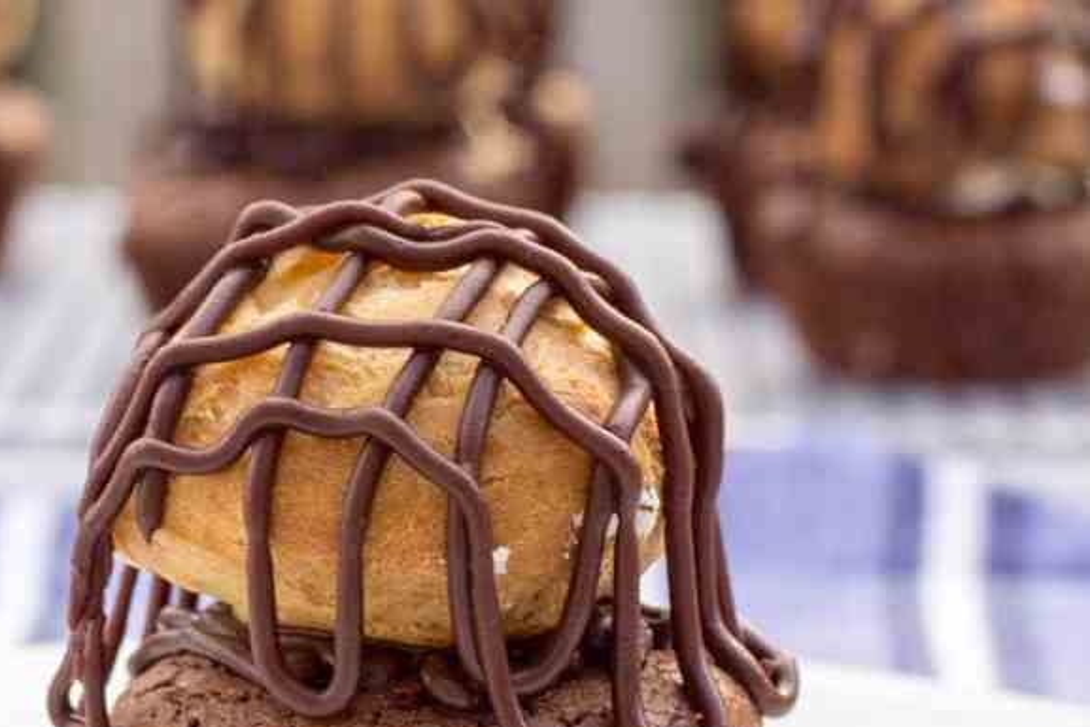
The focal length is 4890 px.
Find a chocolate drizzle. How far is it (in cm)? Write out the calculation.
Pixel: (458, 478)
Edge pixels: (110, 418), (790, 659)
Span in the image = sqrt((790 - 110)^2 + (659 - 418)^2) = 721 px
Real span: about 7.1 cm
Depth = focal length * real span / span in the image = 4890 * 7.1 / 721 = 48.2 cm
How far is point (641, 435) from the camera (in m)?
0.49
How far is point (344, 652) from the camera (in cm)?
47.7
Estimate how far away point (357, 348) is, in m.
0.48
